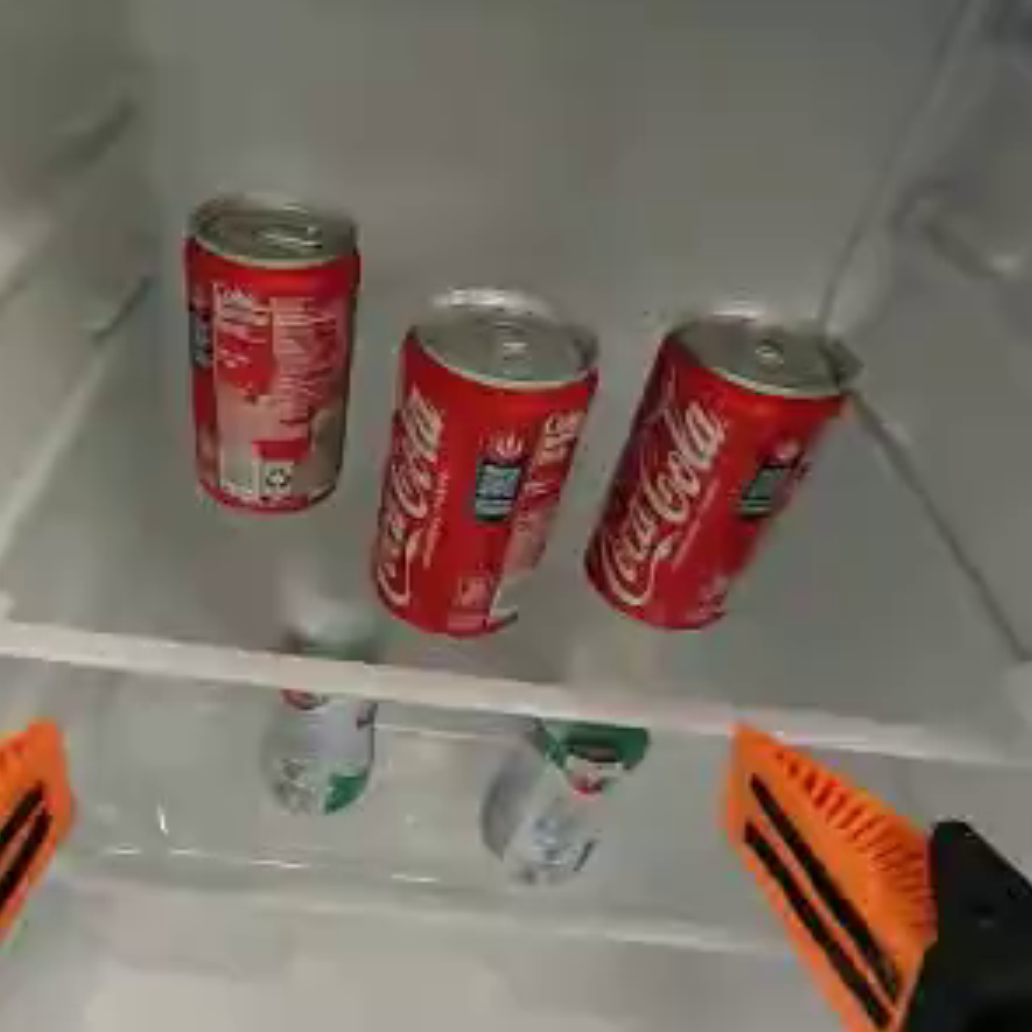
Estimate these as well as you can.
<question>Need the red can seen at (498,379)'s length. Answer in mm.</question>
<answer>110 mm</answer>
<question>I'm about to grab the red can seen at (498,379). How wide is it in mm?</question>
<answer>53 mm</answer>
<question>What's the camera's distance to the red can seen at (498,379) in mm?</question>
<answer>225 mm</answer>
